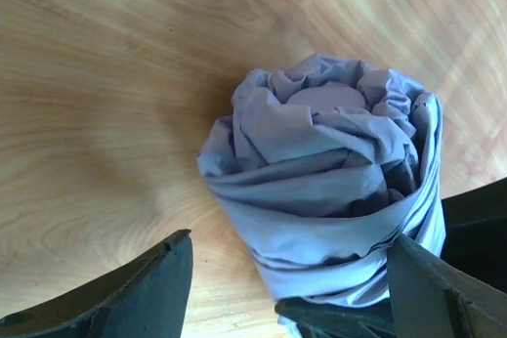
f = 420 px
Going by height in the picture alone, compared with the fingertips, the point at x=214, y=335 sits lower.
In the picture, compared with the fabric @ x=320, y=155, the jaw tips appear lower.
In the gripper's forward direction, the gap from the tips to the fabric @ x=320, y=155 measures 0.5 centimetres.
